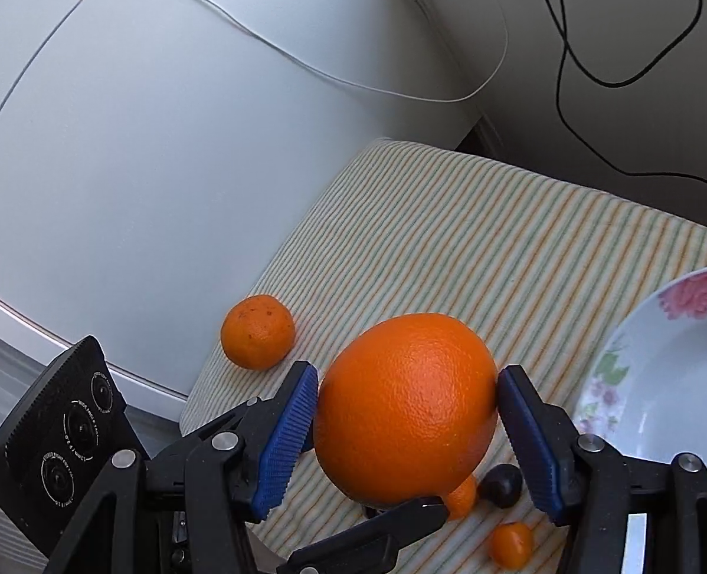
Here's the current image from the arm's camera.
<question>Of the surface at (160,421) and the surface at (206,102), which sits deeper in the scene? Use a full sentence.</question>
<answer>Of the surface at (160,421) and the surface at (206,102), the more distant from the viewpoint is the surface at (160,421).</answer>
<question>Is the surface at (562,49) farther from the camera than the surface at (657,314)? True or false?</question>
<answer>true</answer>
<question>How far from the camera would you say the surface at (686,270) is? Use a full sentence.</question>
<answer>From the lens, the surface at (686,270) is about 14.7 cm away.</answer>
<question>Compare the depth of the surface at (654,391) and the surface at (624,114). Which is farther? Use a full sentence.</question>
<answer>Seen from the camera, of the surface at (654,391) and the surface at (624,114) the further one is the surface at (624,114).</answer>
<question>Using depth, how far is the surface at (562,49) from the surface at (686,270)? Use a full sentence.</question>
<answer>The surface at (562,49) and the surface at (686,270) sit about 29.8 cm from each other.</answer>
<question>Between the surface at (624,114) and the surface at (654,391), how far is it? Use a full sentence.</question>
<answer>The distance from the surface at (654,391) to the surface at (624,114) is 34.5 cm.</answer>
